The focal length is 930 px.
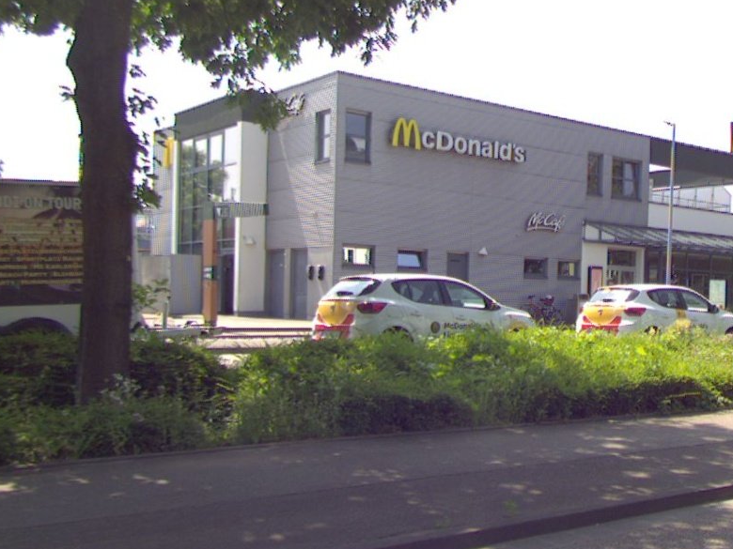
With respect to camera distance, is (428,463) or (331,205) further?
(331,205)

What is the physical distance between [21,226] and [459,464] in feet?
21.3

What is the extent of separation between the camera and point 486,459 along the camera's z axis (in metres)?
8.17

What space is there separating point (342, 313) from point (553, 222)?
71.8 feet

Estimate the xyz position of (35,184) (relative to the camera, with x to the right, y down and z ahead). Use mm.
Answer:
(-3898, -1016, 11827)

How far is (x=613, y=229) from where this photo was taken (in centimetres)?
3708

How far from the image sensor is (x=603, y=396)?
1108cm

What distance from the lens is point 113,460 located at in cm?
779

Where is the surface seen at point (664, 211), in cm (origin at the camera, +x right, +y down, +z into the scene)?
(1271, -260, 3861)

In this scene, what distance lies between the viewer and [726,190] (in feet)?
139

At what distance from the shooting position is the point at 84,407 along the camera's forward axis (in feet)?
27.3

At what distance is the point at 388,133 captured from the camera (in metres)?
31.0

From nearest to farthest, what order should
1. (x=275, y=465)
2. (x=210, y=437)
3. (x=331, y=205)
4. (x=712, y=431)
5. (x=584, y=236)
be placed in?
(x=275, y=465)
(x=210, y=437)
(x=712, y=431)
(x=331, y=205)
(x=584, y=236)

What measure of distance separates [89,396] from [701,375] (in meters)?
7.81

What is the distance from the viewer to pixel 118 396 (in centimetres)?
906

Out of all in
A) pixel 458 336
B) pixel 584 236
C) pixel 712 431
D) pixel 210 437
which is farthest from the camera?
pixel 584 236

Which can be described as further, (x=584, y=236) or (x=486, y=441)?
(x=584, y=236)

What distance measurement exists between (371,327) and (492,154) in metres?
20.4

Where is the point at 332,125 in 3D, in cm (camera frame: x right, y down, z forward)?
(-99, -453, 3018)

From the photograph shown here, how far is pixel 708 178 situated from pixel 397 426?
39.4m

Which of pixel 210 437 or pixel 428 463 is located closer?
pixel 428 463

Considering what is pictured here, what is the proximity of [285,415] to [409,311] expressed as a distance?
5512 mm

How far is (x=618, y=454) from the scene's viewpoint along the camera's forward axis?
850cm
